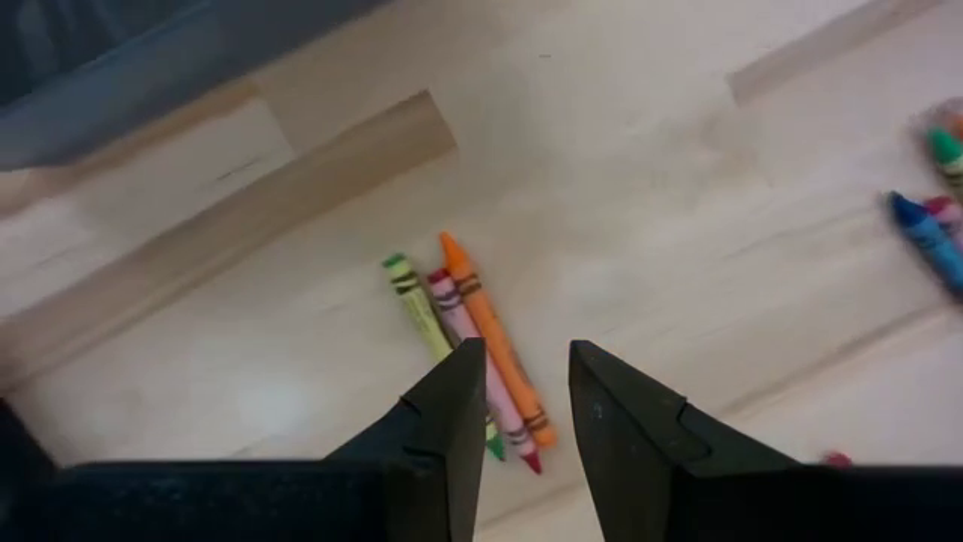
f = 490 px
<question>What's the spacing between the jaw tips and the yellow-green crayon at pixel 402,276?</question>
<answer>80 mm.</answer>
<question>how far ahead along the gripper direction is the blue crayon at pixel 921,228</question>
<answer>77 mm.</answer>
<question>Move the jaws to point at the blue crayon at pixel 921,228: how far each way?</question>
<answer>Right 150 mm / up 11 mm.</answer>
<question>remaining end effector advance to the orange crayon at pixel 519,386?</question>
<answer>65 mm.</answer>
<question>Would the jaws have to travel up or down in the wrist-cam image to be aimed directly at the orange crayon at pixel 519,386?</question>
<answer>Down.</answer>
